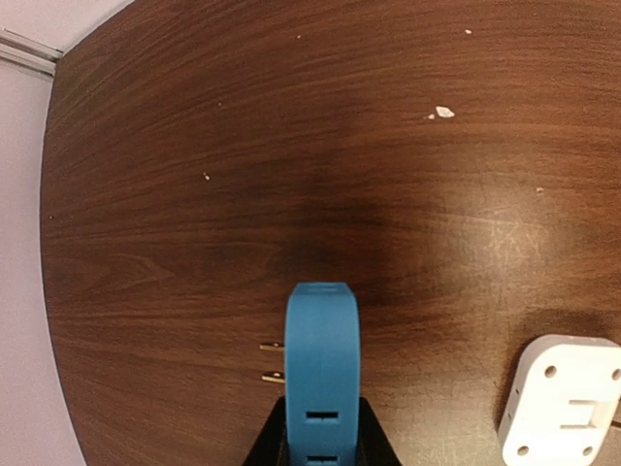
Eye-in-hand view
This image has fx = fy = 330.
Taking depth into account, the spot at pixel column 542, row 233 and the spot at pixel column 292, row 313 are 0.115 meters apart.
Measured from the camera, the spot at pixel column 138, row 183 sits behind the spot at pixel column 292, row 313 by 0.120 meters.
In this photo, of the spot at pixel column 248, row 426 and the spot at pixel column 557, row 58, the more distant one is the spot at pixel column 248, row 426.
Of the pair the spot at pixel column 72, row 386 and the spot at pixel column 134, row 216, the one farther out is the spot at pixel column 72, row 386.
